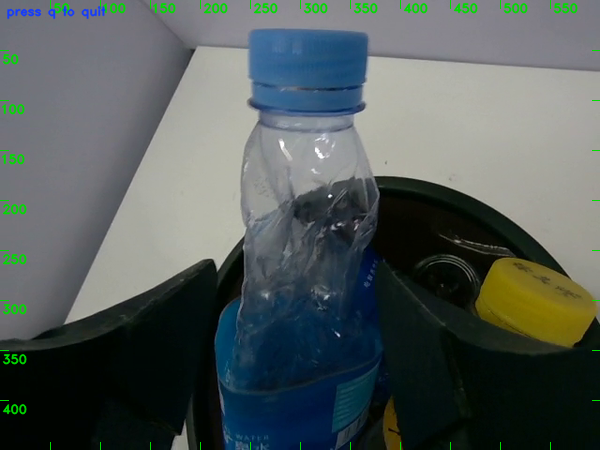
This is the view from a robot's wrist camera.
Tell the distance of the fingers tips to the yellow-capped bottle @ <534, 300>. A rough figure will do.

roughly 3 inches

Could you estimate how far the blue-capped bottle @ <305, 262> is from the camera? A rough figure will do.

roughly 5 inches

